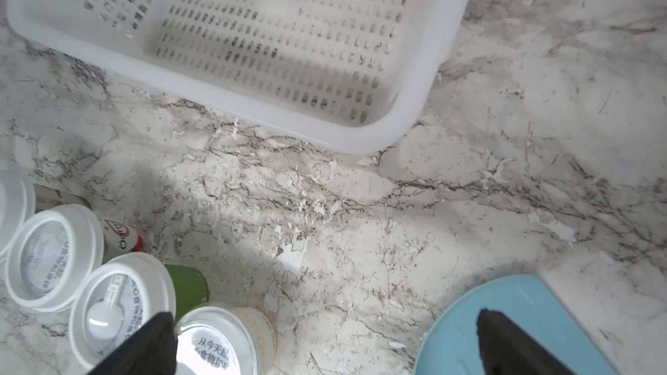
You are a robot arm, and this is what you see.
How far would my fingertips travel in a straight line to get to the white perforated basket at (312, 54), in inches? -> The white perforated basket at (312, 54) is 9.8 in away.
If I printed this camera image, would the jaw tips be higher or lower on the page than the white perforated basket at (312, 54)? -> In the camera image, the jaw tips appear lower than the white perforated basket at (312, 54).
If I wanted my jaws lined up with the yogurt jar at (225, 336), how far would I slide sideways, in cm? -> About 6.1 cm to the left, I think.
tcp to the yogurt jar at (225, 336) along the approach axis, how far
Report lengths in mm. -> About 68 mm.
